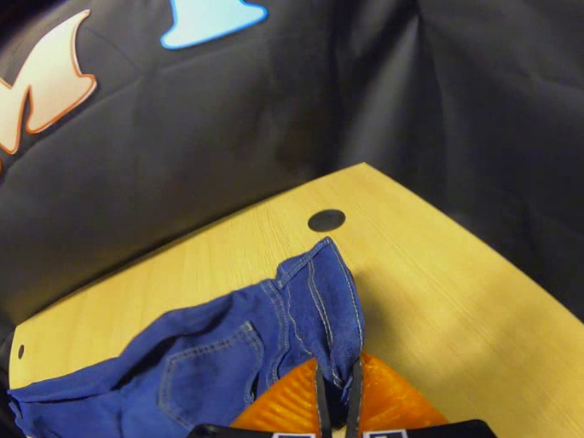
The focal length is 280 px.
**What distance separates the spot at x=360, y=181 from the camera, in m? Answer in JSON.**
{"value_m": 0.441}

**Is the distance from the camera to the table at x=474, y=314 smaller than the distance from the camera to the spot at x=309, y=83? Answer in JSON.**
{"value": true}

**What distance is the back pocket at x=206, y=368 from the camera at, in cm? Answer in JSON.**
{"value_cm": 20.5}

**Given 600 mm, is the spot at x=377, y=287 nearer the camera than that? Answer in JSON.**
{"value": true}

